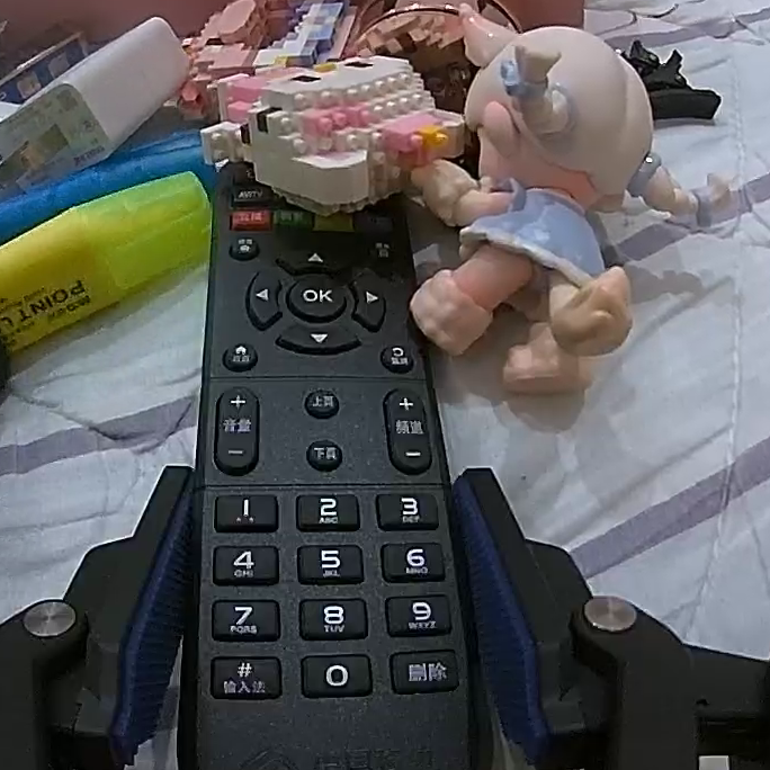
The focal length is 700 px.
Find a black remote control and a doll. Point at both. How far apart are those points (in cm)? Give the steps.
Black remote control: at (333, 703), depth ≈ 8.6 cm
Doll: at (558, 113), depth ≈ 11.6 cm
Offset in the image plane ≈ 9.9 cm
Depth offset = 11.6 - 8.6 = 3.0 cm
Straight-line distance = √(offset in the image plane² + depth offset²) = √(9.9² + 3.0²) = 10.3 cm
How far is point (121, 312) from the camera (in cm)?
15.7
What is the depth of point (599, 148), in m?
0.119
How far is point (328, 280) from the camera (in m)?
0.136
